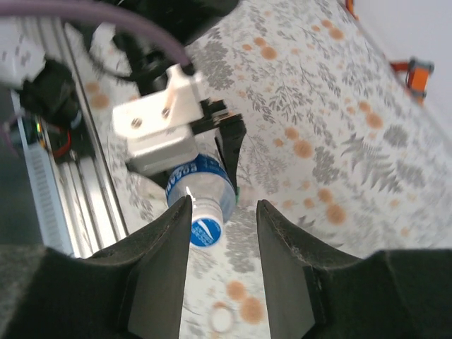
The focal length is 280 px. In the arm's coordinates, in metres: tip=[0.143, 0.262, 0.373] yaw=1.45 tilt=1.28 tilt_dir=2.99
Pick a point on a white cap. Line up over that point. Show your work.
White cap: at (207, 215)
Going straight down, the gripper lands at: (217, 225)
Offset right in the picture ≈ -0.007 m
Offset up in the picture ≈ 0.008 m
Picture right, in the arm's axes = (cos(yaw), sin(yaw)) = (cos(1.45), sin(1.45)) = (0.121, 0.993)
Picture up, in the arm's axes = (-sin(yaw), cos(yaw)) = (-0.993, 0.121)
Move = offset right × picture right + offset up × picture up = -0.007 × (0.121, 0.993) + 0.008 × (-0.993, 0.121) = (-0.009, -0.006) m
Target = tip + move = (0.143, 0.262) + (-0.009, -0.006) = (0.134, 0.256) m
Length of the move = √((-0.009)² + (-0.006)²) = 0.011 m
Lined up before the move (within 0.02 m)? 0.011 < 0.02, so yes
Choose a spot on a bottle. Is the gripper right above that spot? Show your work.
Bottle: at (201, 179)
Going straight down, the gripper lands at: (217, 225)
Offset right in the picture ≈ -0.012 m
Offset up in the picture ≈ 0.043 m
Picture right, in the arm's axes = (cos(yaw), sin(yaw)) = (cos(1.45), sin(1.45)) = (0.121, 0.993)
Picture up, in the arm's axes = (-sin(yaw), cos(yaw)) = (-0.993, 0.121)
Move = offset right × picture right + offset up × picture up = -0.012 × (0.121, 0.993) + 0.043 × (-0.993, 0.121) = (-0.044, -0.007) m
Target = tip + move = (0.143, 0.262) + (-0.044, -0.007) = (0.099, 0.255) m
Length of the move = √((-0.044)² + (-0.007)²) = 0.045 m
Lined up (within 0.02 m)? 0.045 ≥ 0.02, so no
